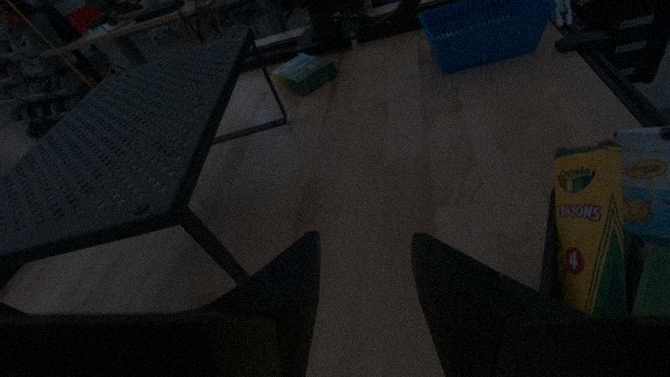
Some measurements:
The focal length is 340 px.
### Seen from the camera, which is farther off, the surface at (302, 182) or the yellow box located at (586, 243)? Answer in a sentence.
Of the surface at (302, 182) and the yellow box located at (586, 243), the one farther from the camera is the surface at (302, 182).

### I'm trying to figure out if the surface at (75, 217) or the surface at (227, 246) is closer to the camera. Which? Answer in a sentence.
For the surface at (75, 217) versus the surface at (227, 246), closer to the camera is the surface at (75, 217).

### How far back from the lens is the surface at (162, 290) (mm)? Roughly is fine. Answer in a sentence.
The surface at (162, 290) lies at roughly 342 mm from the camera.

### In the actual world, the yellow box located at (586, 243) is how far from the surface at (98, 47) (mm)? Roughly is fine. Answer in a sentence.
In the real scene, the yellow box located at (586, 243) and the surface at (98, 47) are separated by 3593 mm, point to point.

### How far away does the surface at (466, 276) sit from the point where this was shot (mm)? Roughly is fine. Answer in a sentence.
The surface at (466, 276) lies at roughly 73 mm from the camera.

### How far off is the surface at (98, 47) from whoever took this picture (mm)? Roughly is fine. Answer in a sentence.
The z-distance from the camera to the surface at (98, 47) is 2801 mm.

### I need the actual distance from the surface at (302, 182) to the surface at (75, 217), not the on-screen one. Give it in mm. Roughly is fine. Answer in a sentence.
A straight line from the surface at (302, 182) to the surface at (75, 217) would be 225 mm long.

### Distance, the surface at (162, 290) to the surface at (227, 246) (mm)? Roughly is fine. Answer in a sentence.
The vector from the surface at (162, 290) to the surface at (227, 246) has a length of 76 mm.

